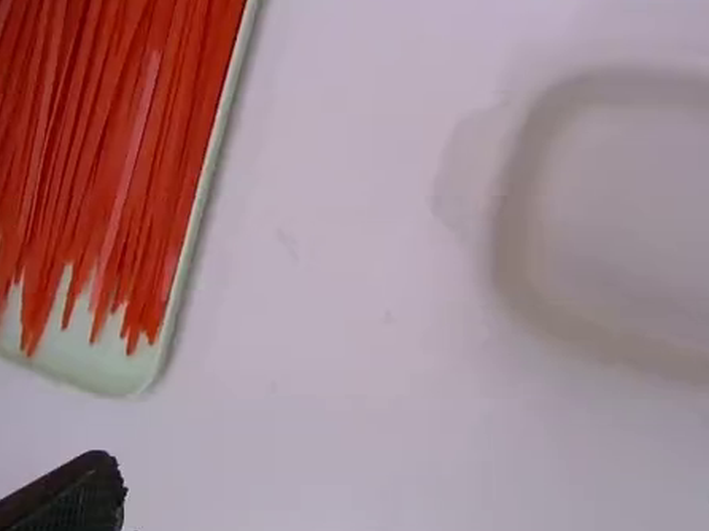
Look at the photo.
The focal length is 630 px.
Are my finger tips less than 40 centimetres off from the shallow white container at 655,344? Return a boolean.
True
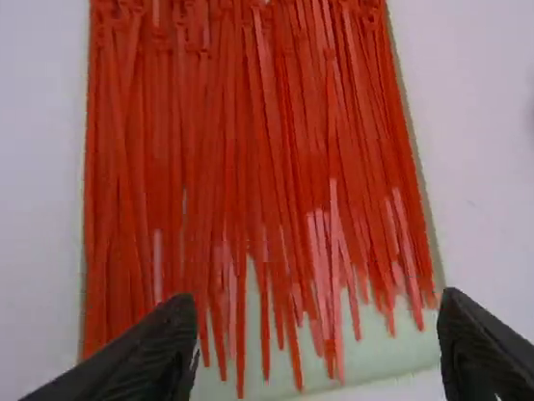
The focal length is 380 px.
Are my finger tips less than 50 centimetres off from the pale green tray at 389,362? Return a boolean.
True
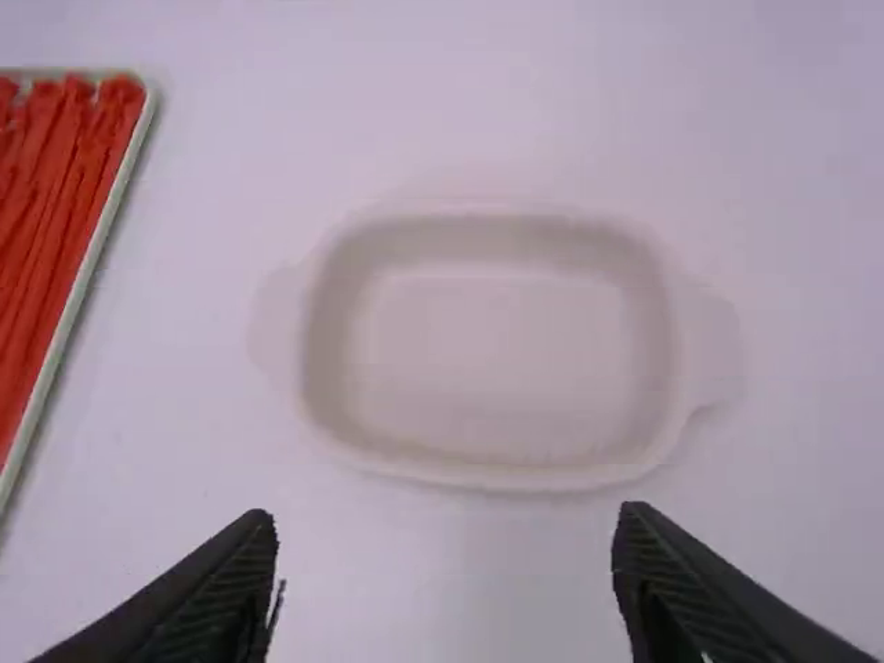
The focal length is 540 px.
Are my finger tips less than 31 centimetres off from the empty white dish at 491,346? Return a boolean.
True
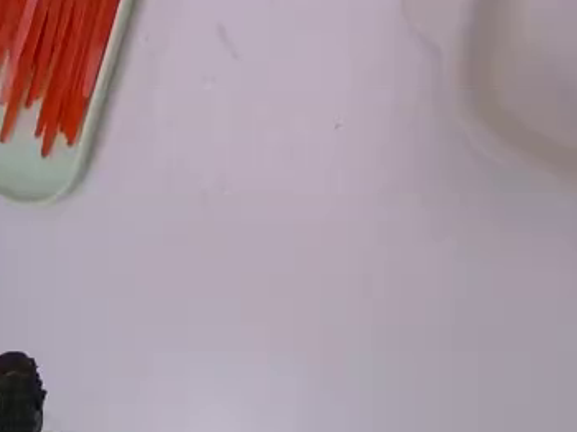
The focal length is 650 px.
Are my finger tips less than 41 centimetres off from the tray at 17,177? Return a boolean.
True
